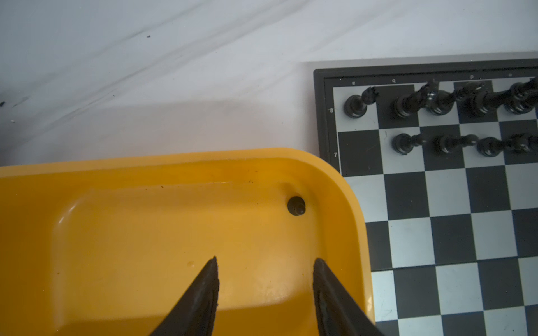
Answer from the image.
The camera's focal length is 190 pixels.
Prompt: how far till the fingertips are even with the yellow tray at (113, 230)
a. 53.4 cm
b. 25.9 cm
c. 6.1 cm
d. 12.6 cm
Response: c

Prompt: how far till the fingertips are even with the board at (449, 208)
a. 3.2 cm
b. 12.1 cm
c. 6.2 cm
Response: c

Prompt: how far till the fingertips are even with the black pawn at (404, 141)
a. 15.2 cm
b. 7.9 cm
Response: b

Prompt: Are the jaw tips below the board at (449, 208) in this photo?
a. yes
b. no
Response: a

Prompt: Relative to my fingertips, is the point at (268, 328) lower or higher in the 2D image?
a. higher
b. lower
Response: b

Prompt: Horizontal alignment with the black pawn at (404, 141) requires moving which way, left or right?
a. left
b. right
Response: b

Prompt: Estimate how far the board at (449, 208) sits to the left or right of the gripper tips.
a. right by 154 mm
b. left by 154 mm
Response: a

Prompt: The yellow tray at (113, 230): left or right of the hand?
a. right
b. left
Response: b

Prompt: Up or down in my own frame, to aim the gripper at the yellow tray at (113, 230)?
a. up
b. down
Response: b

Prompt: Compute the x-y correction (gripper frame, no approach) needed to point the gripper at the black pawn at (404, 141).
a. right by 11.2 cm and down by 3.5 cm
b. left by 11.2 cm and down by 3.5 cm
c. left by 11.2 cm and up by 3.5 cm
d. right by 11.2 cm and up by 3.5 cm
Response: d

